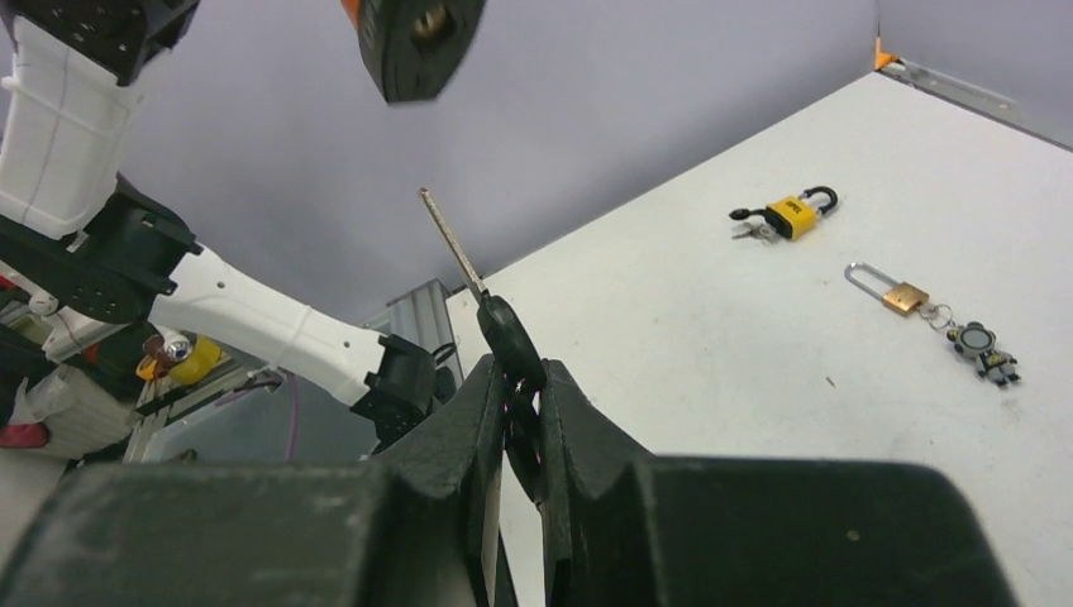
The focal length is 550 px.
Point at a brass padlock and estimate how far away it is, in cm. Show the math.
Position in the image: (904, 297)
Edge pixels: (845, 269), (919, 305)
Size in pixels = sqrt((919 - 845)^2 + (305 - 269)^2) = 82 px
Physical size: about 8.1 cm
Distance = focal length * physical size / size in pixels = 550 * 8.1 / 82 = 54.3 cm
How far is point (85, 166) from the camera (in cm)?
35.4
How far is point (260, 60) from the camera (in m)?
0.604
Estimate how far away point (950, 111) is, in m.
0.670
